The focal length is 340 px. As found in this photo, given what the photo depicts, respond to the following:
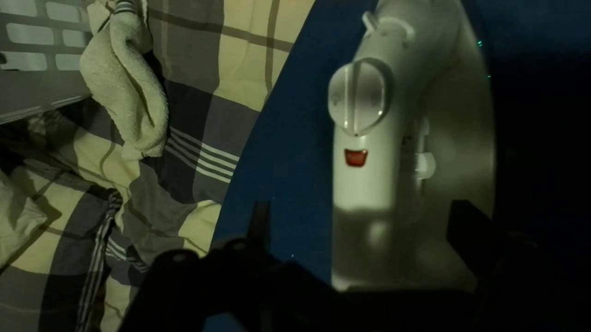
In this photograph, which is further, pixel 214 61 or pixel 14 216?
pixel 14 216

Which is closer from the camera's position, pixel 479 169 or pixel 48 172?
pixel 479 169

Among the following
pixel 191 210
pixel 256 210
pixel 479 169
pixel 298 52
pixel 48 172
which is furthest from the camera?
pixel 48 172

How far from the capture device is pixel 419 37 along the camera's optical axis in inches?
6.39

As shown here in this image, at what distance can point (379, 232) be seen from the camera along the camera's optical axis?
159 millimetres

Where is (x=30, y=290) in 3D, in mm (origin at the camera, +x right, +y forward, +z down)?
(-431, 547, 198)

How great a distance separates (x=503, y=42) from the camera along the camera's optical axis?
0.729 ft

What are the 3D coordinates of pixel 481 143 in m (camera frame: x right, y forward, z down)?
(0.112, 0.207, -0.015)

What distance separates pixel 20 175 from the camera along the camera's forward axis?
0.590 meters

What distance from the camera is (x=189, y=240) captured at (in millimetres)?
439

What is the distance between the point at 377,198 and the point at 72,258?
0.593 metres

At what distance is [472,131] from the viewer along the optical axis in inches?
7.97

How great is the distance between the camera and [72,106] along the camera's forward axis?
576mm

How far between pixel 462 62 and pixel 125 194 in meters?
0.511

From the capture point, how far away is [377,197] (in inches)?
6.06

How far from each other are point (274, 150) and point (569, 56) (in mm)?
227

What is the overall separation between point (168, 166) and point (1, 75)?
0.704 feet

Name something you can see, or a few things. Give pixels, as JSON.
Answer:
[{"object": "iron", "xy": [364, 184]}]
